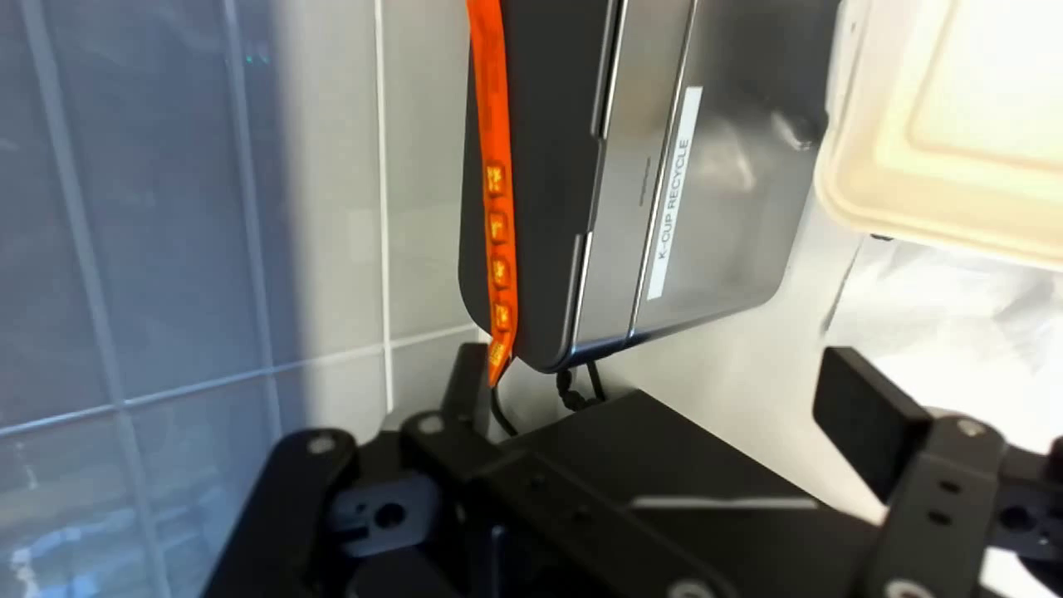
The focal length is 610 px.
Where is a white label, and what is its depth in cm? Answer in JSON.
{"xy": [692, 98], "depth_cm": 31.5}
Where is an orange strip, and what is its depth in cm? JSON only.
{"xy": [485, 65], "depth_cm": 34.2}
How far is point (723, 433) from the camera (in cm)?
50.6
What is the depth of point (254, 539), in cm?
8.6
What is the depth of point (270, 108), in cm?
44.7
